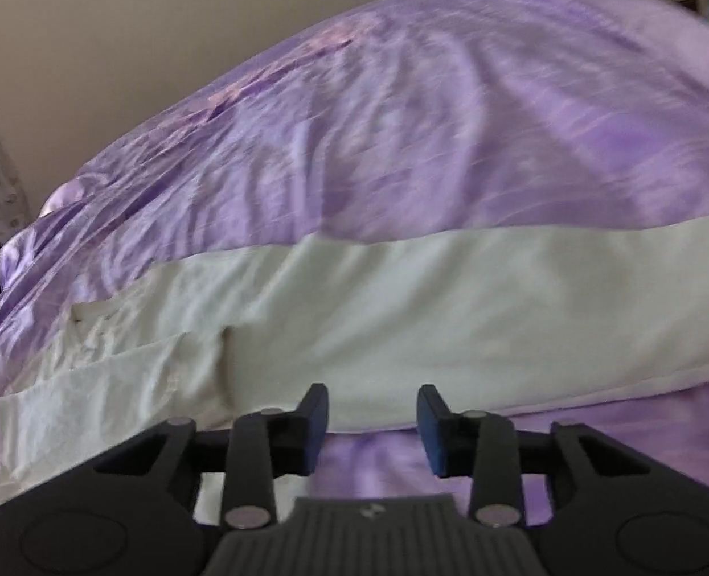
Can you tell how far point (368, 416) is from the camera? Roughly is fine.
~303 mm
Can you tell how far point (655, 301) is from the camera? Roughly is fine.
~245 mm
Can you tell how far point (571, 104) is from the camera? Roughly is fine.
~379 mm
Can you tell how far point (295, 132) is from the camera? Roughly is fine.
~604 mm
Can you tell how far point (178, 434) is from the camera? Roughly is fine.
~83 mm
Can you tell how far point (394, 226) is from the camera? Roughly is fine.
~399 mm
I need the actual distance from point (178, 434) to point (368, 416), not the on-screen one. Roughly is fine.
~233 mm
